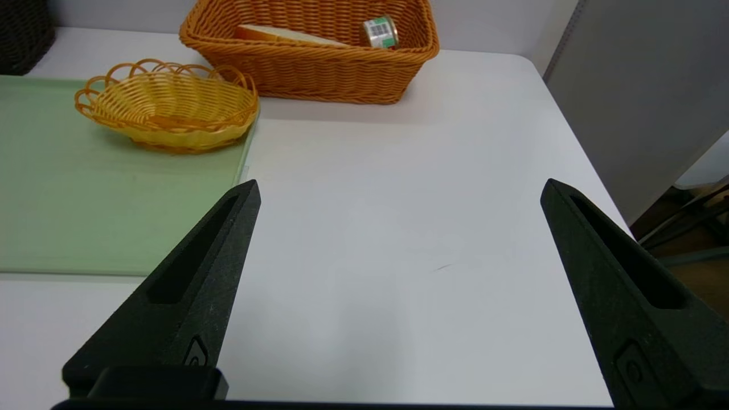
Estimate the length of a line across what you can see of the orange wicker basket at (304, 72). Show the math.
Real size ≈ 26.1 cm
Edges: (199, 52), (437, 52)
Size in pixels = 437 - 199 = 238 px
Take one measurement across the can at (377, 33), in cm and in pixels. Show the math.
Real size ≈ 4.6 cm
Edges: (361, 37), (396, 30)
Size in pixels = √((396 - 361)² + (37 - 30)²) = 36 px
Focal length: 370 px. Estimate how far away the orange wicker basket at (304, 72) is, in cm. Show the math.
Depth = focal length × real size / size in pixels = 370 × 26.1 / 238 = 40.6 cm
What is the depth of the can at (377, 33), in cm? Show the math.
Depth = focal length × real size / size in pixels = 370 × 4.6 / 36 = 47.3 cm
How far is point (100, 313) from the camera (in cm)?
28.5
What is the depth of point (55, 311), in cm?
28.3
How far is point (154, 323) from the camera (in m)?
0.068
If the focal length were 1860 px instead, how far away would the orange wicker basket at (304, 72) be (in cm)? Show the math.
Depth = focal length × real size / size in pixels = 1860 × 26.1 / 238 = 204.0 cm
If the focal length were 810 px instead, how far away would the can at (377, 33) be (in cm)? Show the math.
Depth = focal length × real size / size in pixels = 810 × 4.6 / 36 = 103.5 cm
